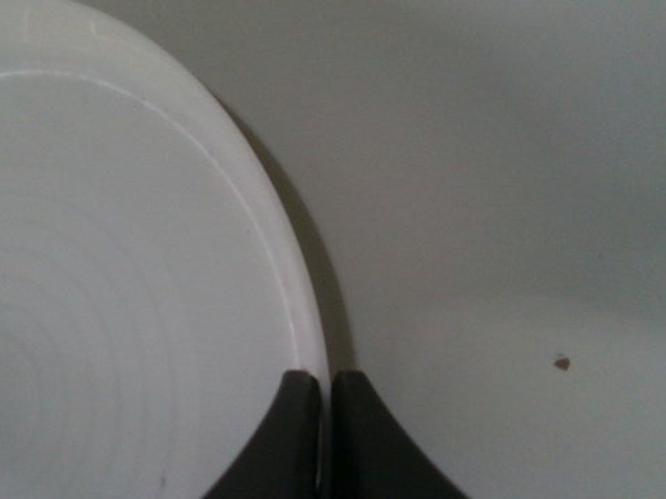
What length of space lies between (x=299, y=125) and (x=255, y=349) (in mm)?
57

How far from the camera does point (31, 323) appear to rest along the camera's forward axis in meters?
0.160

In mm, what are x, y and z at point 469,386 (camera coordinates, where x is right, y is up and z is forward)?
(31, -32, 148)

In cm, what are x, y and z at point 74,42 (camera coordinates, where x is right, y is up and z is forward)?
(-6.9, 5.6, 16.4)

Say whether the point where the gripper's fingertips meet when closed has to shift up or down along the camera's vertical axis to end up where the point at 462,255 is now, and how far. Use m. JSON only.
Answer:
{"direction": "up", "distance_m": 0.031}

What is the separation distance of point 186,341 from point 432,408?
0.061m

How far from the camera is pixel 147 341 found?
0.153m

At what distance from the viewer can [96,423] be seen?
15.4cm

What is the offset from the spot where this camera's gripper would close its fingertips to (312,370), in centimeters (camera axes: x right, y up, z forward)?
(-0.2, 0.4, 2.7)

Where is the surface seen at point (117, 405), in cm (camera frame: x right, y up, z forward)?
(-5.4, -3.9, 15.4)

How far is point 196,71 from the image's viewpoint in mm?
165

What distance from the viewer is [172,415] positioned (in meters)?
0.150

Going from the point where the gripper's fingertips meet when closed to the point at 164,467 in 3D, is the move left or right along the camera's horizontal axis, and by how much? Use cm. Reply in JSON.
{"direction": "left", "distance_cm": 3.8}

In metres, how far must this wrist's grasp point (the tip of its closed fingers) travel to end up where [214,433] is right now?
0.041

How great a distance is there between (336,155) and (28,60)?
0.295 feet

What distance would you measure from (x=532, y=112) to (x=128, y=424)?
4.83 inches

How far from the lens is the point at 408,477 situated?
3.19 inches

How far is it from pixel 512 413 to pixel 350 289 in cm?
4.6

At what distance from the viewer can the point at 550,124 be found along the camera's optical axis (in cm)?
15.0

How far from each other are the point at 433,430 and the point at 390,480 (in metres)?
0.072

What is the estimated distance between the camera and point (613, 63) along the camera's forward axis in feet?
0.487

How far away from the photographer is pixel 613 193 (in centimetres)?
14.7
